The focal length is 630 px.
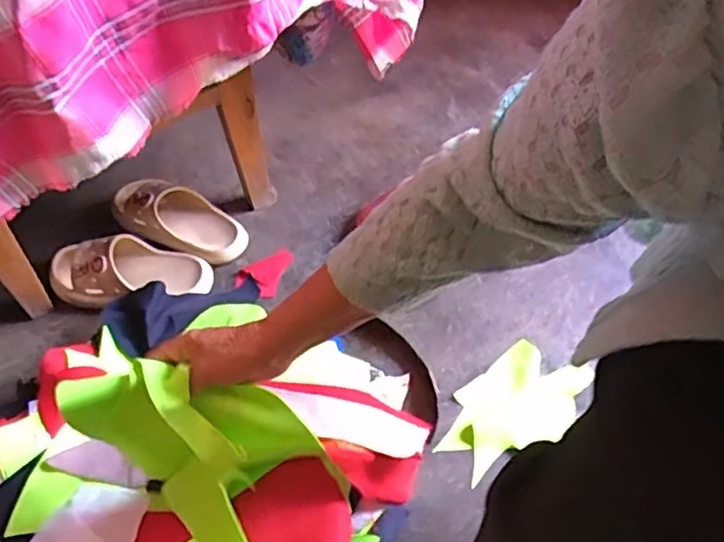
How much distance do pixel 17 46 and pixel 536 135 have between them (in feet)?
1.30

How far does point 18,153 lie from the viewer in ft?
1.84

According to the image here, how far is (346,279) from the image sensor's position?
1.568ft

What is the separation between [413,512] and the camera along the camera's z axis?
0.71 meters

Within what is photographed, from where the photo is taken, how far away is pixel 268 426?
22.91 inches

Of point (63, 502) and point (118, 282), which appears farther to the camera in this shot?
point (118, 282)

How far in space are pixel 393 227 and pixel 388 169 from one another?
22.95 inches

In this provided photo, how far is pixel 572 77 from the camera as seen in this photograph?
0.28 m

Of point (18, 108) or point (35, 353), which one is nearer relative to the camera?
point (18, 108)

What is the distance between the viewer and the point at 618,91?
231 millimetres

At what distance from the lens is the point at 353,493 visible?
63.4 cm

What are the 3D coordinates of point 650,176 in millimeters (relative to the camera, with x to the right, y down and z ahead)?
(114, -37, 249)

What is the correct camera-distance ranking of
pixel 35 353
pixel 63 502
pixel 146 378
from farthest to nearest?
pixel 35 353 → pixel 63 502 → pixel 146 378

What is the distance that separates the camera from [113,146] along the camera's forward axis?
0.57 metres

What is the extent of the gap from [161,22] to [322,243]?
0.45 metres

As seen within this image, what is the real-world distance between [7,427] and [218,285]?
32.7 cm

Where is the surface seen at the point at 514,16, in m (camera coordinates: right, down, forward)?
(0.333, -0.554, 1.370)

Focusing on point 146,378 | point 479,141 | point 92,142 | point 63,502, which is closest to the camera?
point 479,141

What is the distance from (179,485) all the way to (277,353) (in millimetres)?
181

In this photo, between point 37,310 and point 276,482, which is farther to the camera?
point 37,310

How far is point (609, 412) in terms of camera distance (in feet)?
1.17

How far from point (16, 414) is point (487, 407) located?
547mm

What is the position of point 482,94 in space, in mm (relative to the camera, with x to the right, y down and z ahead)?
(221, -323, 1153)
